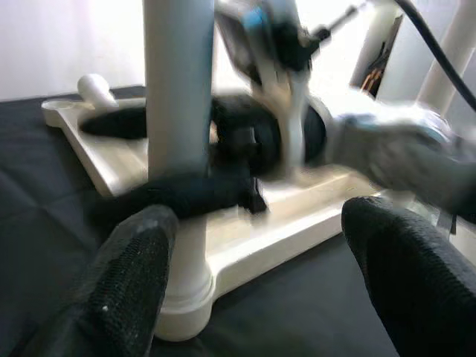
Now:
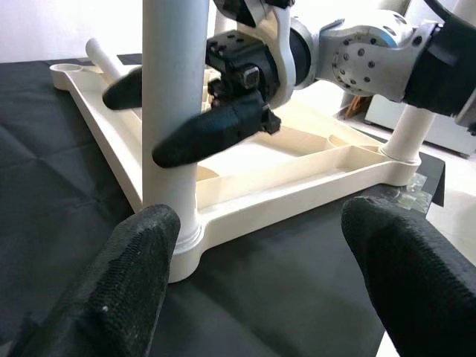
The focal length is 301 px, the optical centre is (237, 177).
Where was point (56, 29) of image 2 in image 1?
[49, 65]
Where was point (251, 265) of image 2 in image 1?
[261, 315]
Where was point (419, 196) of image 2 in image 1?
hidden
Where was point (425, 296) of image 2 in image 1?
on the gripper
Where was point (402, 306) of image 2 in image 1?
on the gripper
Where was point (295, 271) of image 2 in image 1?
[308, 319]
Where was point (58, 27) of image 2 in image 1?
[51, 63]
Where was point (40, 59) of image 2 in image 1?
[33, 94]
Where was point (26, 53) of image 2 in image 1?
[19, 89]
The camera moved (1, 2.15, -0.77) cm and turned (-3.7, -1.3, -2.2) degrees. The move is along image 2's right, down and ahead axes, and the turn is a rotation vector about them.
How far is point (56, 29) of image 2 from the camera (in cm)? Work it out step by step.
Same point in image 1: (49, 65)
Lens distortion: small
Without the rotation = (49, 65) rotated by (3.7, 1.3, 2.2) degrees = (58, 37)
Disparity in y = 37 - 29 = 8 px, too small to triangulate
Depth by eye ~ 67.1 cm
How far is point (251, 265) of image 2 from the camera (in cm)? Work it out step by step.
Same point in image 1: (261, 315)
Lens distortion: small
Without the rotation = (261, 315) rotated by (3.7, 1.3, 2.2) degrees = (262, 293)
Disparity in y = 293 - 265 = 28 px
Pixels from centre = 293 - 177 = 116 px
Depth = (focal length * move down - pixels from centre * move ahead) / disparity = (301 * 2.15 - 116 * (-0.77)) / 28 = (647.15 - (-89.32)) / 28 = 736.47 / 28 = 26.3 cm
